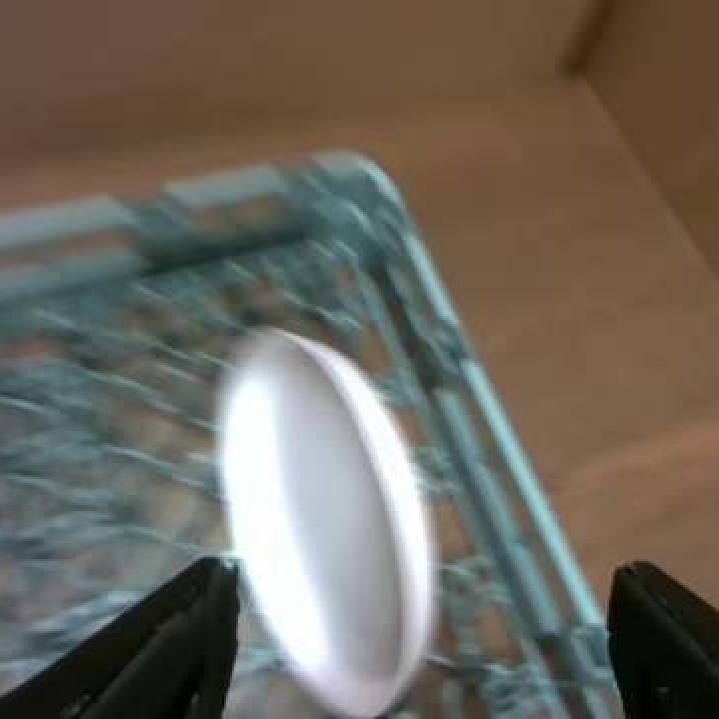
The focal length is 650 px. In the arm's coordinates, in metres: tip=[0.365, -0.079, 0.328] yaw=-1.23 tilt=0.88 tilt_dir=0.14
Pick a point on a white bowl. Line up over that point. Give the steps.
White bowl: pixel (332, 538)
Spot straight below the gripper: (295, 633)
Error right in the image ≈ 0.013 m
Error up in the image ≈ 0.044 m
Image right, in the arm's axes = (cos(yaw), sin(yaw)) = (cos(-1.23), sin(-1.23)) = (0.334, -0.942)
Image up, in the arm's axes = (-sin(yaw), cos(yaw)) = (0.942, 0.334)
Move = error right × image right + error up × image up = 0.013 × (0.334, -0.942) + 0.044 × (0.942, 0.334) = (0.046, 0.002) m
Target = tip + move = (0.365, -0.079) + (0.046, 0.002) = (0.411, -0.077) m
Length of the move = √(0.046² + 0.002²) = 0.046 m
Already lined up (within 0.02 m)? 0.046 ≥ 0.02, so no
